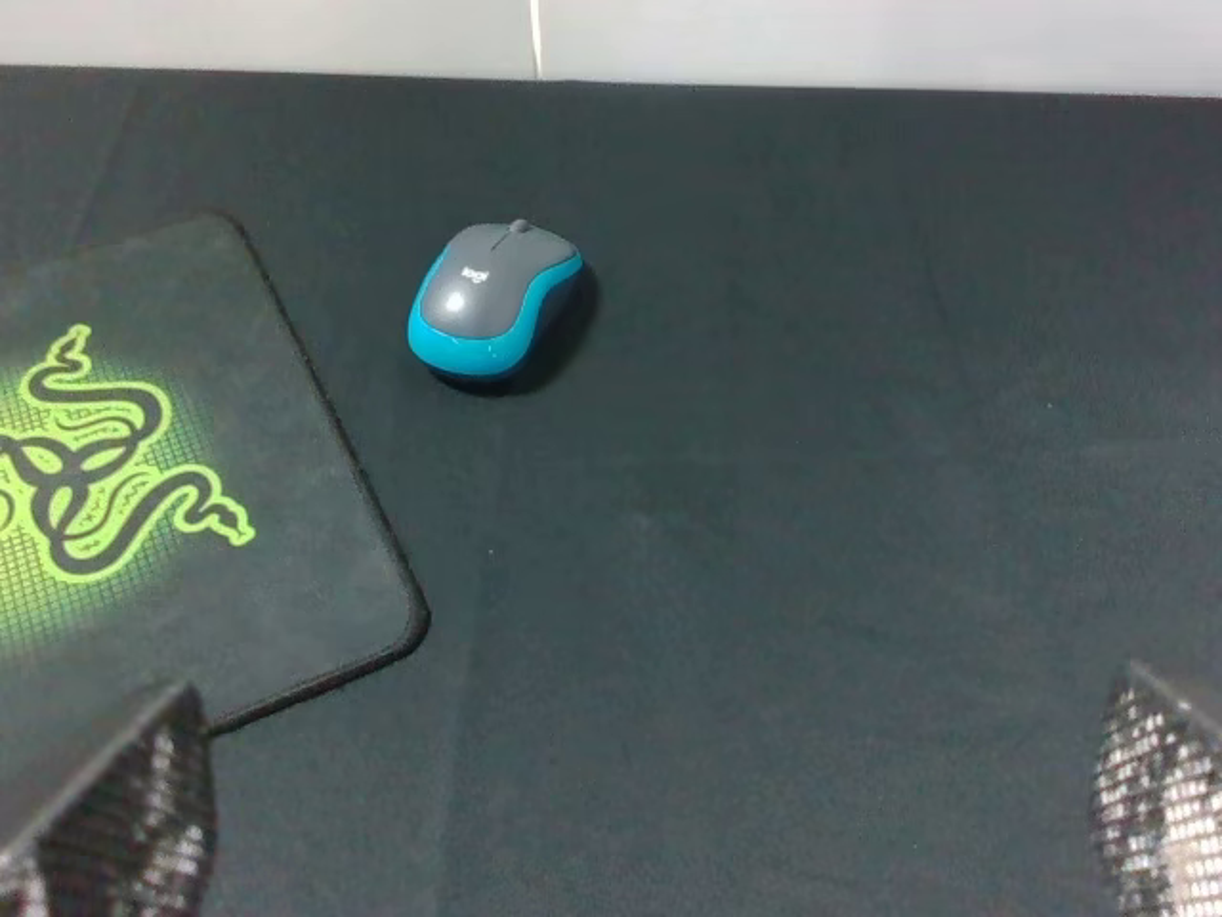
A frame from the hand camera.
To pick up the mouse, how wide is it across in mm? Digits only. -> 56
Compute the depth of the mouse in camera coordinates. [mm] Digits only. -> 488
